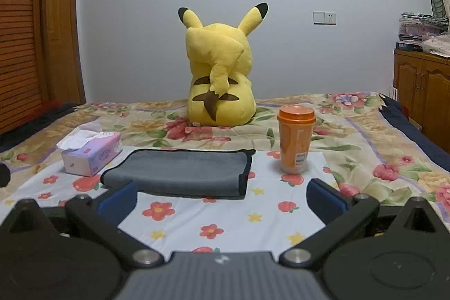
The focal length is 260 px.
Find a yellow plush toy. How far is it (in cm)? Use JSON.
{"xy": [218, 50], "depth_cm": 78.3}
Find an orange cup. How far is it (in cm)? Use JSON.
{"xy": [296, 119], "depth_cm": 48.6}
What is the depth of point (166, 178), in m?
0.484
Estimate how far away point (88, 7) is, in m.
1.778
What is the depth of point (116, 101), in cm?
201.5
